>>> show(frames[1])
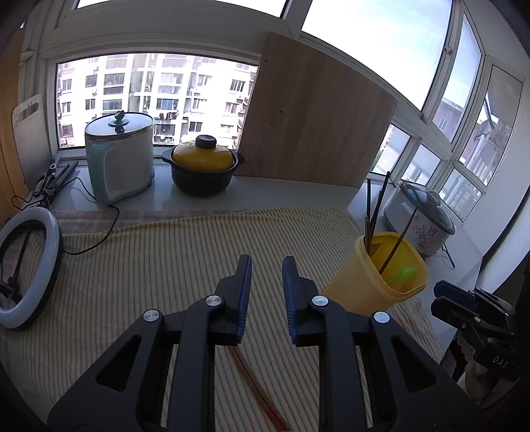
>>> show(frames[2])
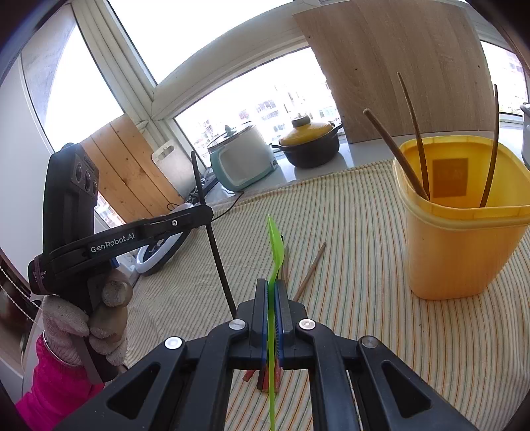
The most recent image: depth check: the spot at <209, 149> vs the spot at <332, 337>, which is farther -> the spot at <209, 149>
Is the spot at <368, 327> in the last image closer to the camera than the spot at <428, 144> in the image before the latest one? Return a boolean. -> true
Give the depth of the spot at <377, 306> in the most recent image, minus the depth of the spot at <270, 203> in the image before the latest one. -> -31.5 cm
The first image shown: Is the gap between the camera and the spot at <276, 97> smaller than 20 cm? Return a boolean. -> false
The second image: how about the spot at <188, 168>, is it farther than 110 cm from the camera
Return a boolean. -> false
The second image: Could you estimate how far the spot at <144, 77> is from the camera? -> 48.5 cm
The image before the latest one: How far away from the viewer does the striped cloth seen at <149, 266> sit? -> 27.6 cm
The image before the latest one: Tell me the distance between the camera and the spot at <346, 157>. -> 66.3 cm
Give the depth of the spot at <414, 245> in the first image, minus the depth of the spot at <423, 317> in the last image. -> 34.3 cm
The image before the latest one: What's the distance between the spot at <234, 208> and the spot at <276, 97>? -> 29.3 cm
